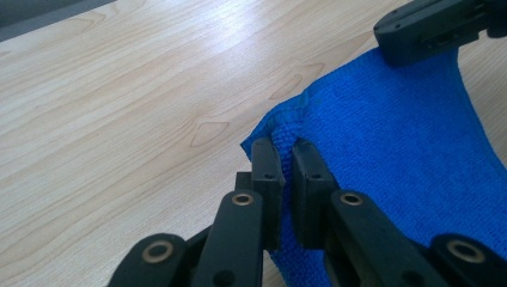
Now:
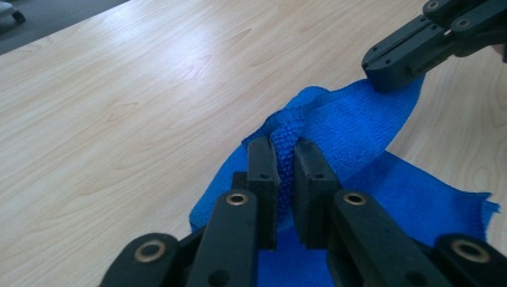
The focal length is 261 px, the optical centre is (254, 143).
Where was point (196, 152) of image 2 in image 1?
hidden
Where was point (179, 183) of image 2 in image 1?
hidden
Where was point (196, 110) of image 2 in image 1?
hidden
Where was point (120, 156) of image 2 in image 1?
[207, 206]
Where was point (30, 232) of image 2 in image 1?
out of view
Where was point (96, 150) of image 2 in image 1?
[175, 190]
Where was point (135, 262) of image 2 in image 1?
on the gripper
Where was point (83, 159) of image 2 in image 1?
[157, 202]
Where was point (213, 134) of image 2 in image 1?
hidden
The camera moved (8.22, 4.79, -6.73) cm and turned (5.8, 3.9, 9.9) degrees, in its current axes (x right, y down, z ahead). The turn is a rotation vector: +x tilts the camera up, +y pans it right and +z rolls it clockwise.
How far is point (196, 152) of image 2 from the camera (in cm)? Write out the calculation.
Match in image 1: hidden, so can't triangulate
Depth by eye ≈ 21.8 cm
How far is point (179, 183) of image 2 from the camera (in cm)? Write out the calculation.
Match in image 1: hidden, so can't triangulate
Depth by eye ≈ 20.1 cm
